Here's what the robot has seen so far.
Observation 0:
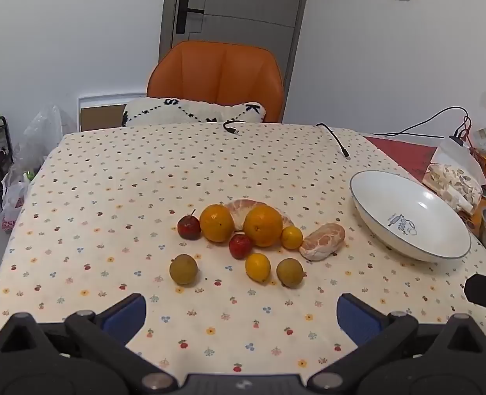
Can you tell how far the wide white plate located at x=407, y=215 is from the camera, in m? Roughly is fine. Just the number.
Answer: 0.41
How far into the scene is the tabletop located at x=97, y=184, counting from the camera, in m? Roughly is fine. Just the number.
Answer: 0.37
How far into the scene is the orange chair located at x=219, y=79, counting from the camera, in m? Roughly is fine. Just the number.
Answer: 1.01
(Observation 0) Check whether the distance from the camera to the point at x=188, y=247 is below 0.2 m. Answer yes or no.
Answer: no
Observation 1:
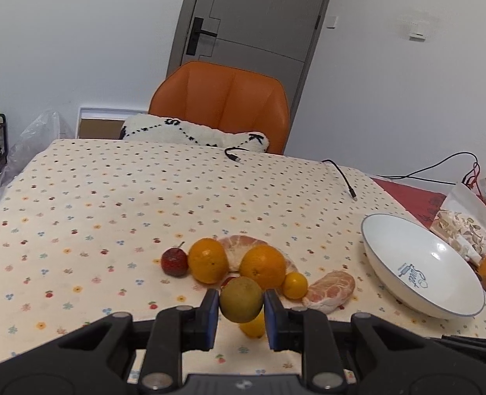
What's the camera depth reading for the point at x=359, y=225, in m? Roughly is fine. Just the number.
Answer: 0.44
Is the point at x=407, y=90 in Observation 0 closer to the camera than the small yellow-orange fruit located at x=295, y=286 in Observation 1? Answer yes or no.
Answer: no
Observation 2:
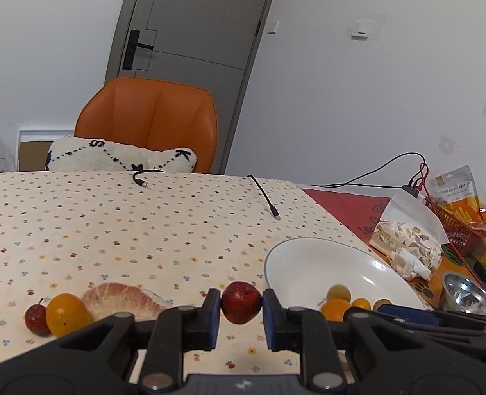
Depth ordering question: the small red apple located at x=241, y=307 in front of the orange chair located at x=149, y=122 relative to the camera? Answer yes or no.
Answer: yes
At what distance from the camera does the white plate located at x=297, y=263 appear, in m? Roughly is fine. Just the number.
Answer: 0.34
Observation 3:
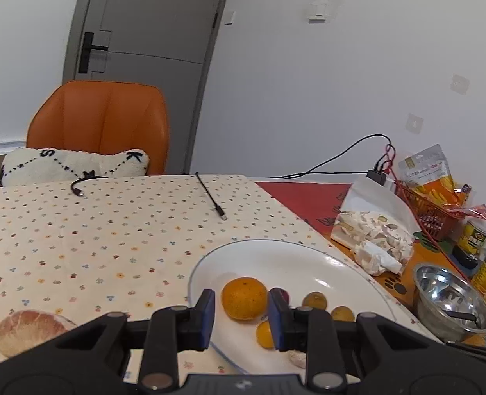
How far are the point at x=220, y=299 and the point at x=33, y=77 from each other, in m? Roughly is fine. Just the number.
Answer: 1.62
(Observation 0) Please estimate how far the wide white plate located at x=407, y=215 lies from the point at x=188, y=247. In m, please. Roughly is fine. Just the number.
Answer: 0.34
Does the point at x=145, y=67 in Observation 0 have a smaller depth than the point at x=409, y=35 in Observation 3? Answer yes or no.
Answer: no
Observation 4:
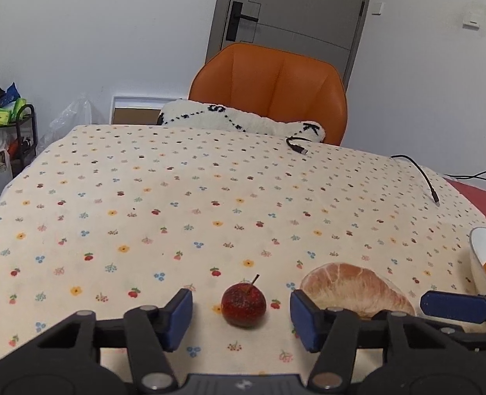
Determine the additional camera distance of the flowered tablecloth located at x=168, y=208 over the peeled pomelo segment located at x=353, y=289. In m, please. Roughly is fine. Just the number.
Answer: 0.07
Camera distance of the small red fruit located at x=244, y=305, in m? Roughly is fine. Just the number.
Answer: 0.15
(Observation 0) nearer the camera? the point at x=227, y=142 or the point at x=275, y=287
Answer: point at x=275, y=287
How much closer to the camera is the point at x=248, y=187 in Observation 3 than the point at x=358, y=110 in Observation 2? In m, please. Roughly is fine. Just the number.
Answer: 0.49
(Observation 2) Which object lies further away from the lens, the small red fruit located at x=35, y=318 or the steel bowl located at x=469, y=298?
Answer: steel bowl
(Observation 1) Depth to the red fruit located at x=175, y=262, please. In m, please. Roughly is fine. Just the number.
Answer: 0.24
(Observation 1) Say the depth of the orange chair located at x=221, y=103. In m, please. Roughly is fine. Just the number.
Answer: 0.99
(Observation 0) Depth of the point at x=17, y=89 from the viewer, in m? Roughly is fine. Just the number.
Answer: 1.27
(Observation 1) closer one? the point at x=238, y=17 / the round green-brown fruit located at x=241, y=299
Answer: round green-brown fruit located at x=241, y=299
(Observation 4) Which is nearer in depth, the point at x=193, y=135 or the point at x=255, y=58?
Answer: point at x=193, y=135
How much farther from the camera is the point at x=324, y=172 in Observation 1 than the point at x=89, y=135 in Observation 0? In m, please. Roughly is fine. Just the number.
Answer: 0.11
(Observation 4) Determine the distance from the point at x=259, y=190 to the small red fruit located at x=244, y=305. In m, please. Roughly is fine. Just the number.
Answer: 0.17
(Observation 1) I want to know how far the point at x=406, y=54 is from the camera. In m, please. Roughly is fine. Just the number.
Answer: 1.06
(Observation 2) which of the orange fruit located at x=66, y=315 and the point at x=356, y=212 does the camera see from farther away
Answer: point at x=356, y=212
